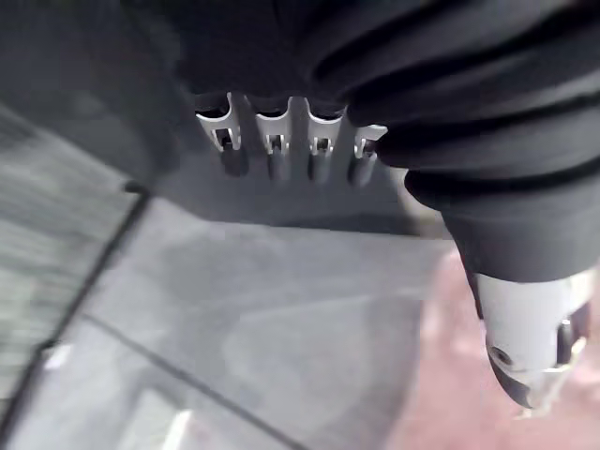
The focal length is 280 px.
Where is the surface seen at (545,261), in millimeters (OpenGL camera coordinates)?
(57, -7, -69)

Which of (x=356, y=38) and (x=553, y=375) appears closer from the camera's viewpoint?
(x=356, y=38)

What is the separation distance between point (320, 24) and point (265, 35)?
0.70 inches

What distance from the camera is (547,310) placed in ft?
0.258

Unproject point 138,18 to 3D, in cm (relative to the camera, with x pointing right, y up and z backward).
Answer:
(-4.3, 5.5, -7.3)

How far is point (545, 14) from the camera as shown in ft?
0.144

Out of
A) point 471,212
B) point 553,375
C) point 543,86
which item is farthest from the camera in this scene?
point 553,375

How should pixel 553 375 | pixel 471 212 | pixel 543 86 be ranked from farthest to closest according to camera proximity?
pixel 553 375, pixel 471 212, pixel 543 86

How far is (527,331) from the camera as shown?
0.281 feet

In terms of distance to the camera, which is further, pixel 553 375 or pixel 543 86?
pixel 553 375

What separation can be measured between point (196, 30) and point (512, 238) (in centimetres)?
9.2

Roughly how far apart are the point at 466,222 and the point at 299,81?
0.057m

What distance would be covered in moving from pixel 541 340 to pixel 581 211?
0.049 meters

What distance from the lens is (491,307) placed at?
0.288 ft

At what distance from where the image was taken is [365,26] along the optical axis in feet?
0.169

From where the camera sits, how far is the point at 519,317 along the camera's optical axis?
84mm

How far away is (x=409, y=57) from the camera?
52mm

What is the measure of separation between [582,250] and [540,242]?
1.1 centimetres

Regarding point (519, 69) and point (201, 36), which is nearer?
point (519, 69)

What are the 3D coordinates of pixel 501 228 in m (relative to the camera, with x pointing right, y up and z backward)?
(0.046, 0.001, -0.067)

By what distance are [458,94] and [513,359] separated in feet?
0.299

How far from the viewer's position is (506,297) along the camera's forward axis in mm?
82

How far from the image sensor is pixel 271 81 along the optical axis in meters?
0.078
